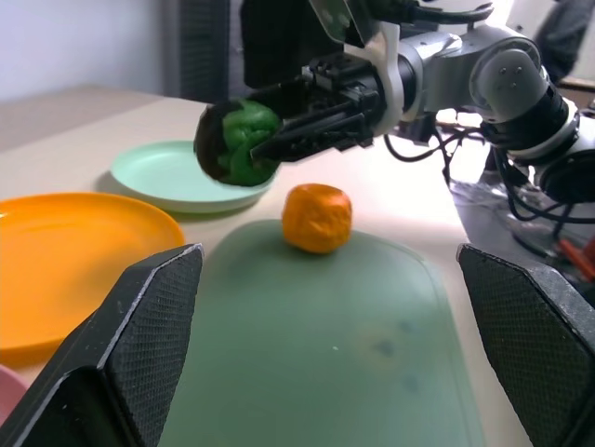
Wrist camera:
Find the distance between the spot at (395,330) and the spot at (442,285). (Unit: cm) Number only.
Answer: 8.5
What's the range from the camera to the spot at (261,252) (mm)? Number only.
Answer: 343
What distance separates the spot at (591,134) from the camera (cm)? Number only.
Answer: 30.7
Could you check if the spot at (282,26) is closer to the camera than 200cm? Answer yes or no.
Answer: yes
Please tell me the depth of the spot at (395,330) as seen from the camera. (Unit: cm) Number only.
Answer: 27.6
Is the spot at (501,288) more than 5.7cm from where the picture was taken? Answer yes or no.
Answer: yes
